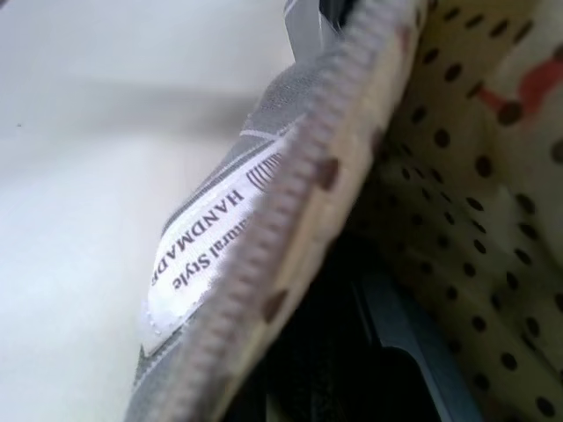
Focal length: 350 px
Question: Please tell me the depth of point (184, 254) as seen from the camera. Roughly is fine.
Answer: about 6 cm

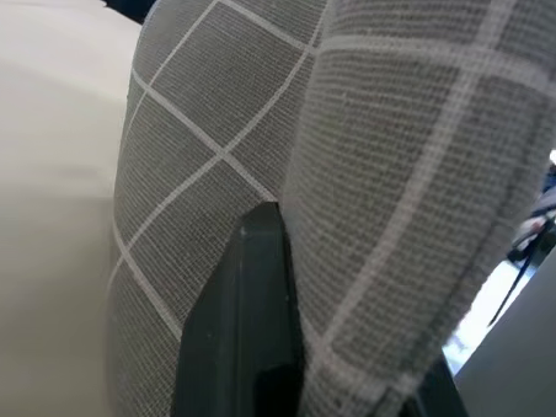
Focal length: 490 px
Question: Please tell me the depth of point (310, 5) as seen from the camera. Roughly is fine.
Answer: about 12 cm

